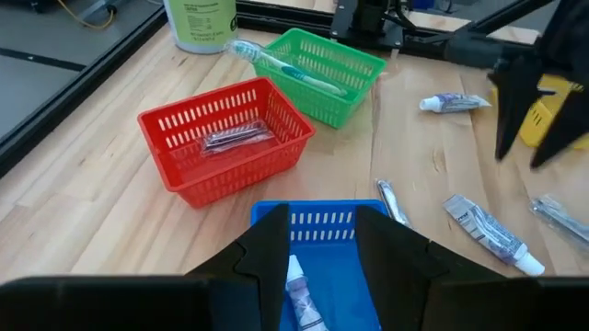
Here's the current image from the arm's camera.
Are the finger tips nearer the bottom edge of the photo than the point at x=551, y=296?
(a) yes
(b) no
(b) no
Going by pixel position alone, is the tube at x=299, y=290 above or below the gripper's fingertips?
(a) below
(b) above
(a) below
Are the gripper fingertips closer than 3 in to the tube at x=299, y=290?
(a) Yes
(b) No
(b) No
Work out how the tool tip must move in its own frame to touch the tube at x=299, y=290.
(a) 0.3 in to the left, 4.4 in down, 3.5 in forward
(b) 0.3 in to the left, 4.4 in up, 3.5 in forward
(a) 0.3 in to the left, 4.4 in down, 3.5 in forward
